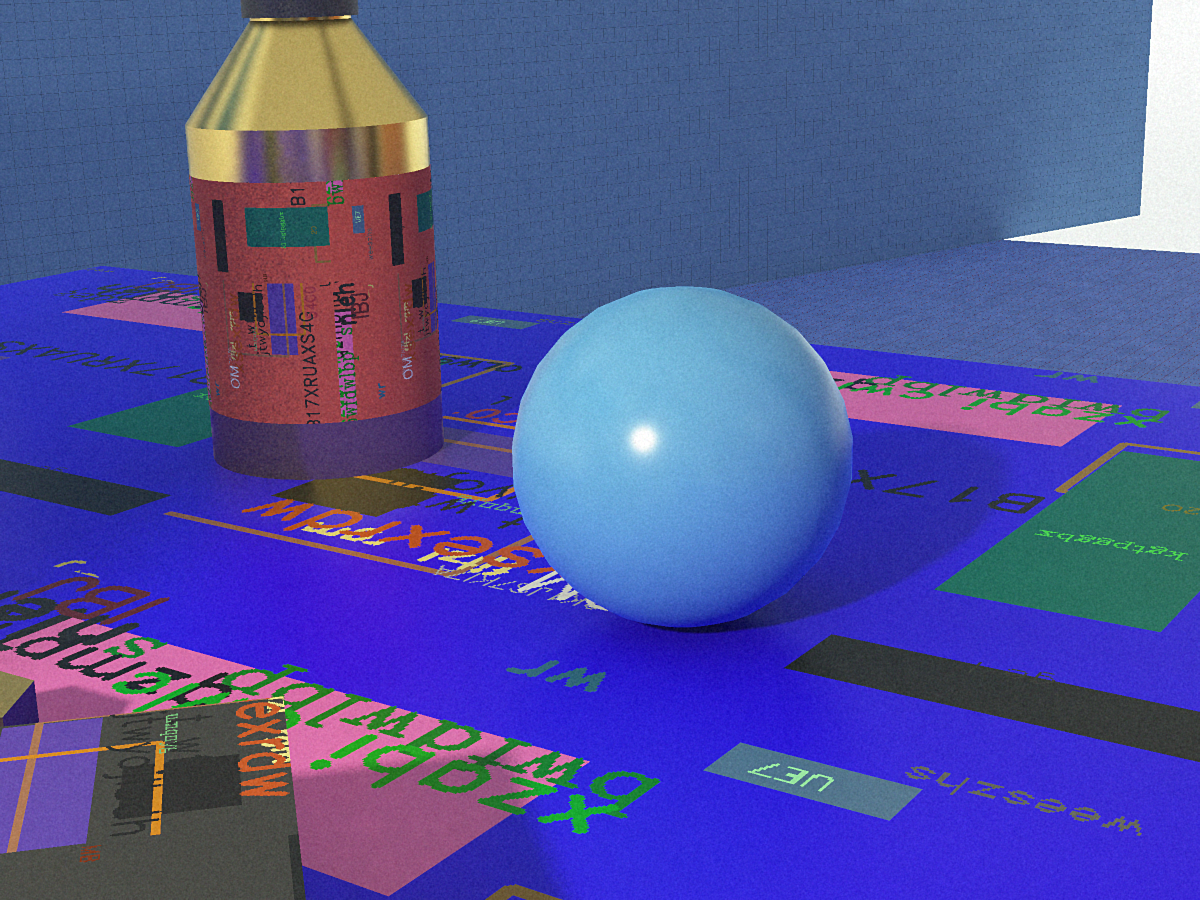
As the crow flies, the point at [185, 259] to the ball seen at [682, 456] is 317.4 centimeters.
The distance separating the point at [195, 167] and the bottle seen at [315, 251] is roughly 4.0 centimeters.
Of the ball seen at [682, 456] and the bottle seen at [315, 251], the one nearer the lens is the ball.
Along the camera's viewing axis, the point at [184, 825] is 20.2 centimeters out.
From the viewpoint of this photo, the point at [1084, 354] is 346.9 centimeters away.
